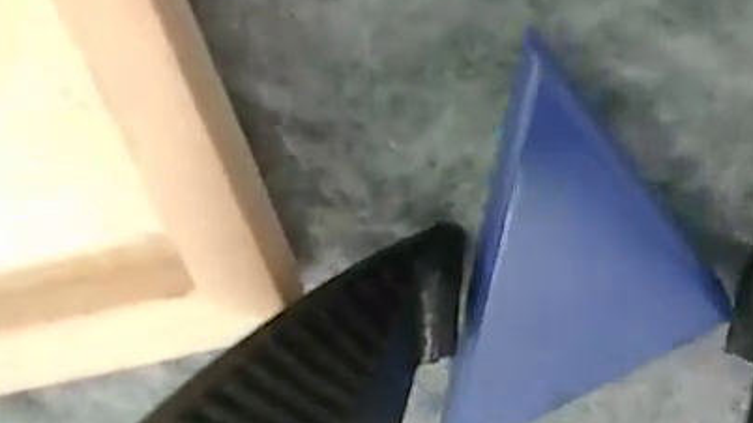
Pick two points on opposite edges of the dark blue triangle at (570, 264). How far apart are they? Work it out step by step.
Actual size ≈ 3.5 cm
Endpoints: (478, 243), (729, 301)
Size in pixels = √((729 − 478)² + (301 − 243)²) = 258 px
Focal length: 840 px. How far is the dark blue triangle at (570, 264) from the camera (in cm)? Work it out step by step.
Distance from the camera = focal length × actual size ÷ size in pixels = 840 × 3.5 ÷ 258 = 11.4 cm
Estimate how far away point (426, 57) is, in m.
0.099
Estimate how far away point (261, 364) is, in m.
0.091
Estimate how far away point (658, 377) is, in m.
0.126
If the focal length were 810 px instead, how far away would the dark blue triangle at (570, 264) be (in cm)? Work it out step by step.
Distance from the camera = focal length × actual size ÷ size in pixels = 810 × 3.5 ÷ 258 = 11.0 cm
